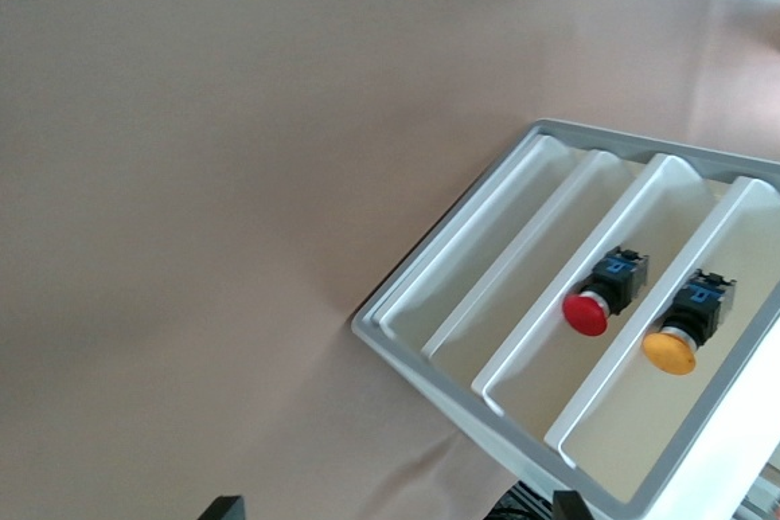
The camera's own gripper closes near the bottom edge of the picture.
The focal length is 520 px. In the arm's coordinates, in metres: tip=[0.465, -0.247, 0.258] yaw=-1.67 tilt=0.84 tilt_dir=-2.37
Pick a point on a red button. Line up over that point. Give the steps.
Red button: pixel (584, 315)
Going straight down, the gripper lands at: (151, 236)
Offset right in the image ≈ 0.236 m
Offset up in the image ≈ -0.081 m
Image right, in the arm's axes = (cos(yaw), sin(yaw)) = (cos(-1.67), sin(-1.67)) = (-0.099, -0.995)
Image up, in the arm's axes = (-sin(yaw), cos(yaw)) = (0.995, -0.099)
Move = offset right × image right + offset up × image up = 0.236 × (-0.099, -0.995) + (-0.081) × (0.995, -0.099) = (-0.104, -0.227) m
Target = tip + move = (0.465, -0.247) + (-0.104, -0.227) = (0.361, -0.474) m
Distance to move = √((-0.104)² + (-0.227)²) = 0.250 m
Already lined up (within 0.02 m)? 0.250 ≥ 0.02, so no
